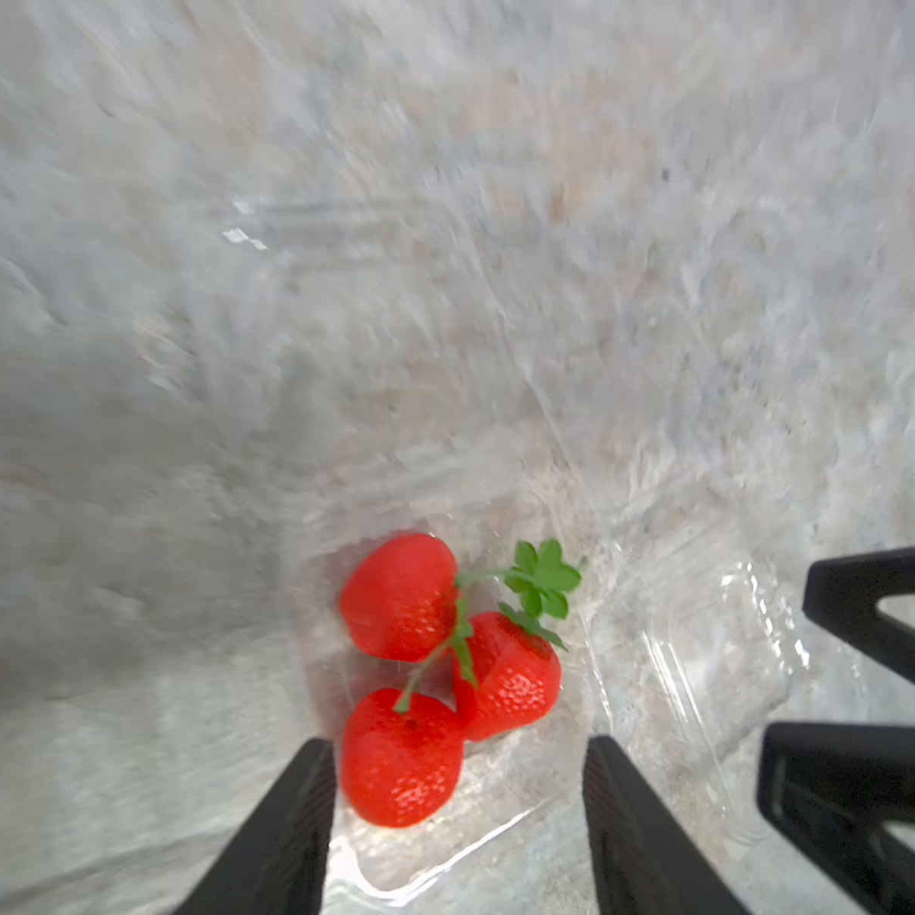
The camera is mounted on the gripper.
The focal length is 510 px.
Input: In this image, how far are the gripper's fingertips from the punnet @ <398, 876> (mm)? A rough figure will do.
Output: 119mm
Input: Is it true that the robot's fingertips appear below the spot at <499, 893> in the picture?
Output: no
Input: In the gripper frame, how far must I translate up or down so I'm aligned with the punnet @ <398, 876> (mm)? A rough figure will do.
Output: 111mm down
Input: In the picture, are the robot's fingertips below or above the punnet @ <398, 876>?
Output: above
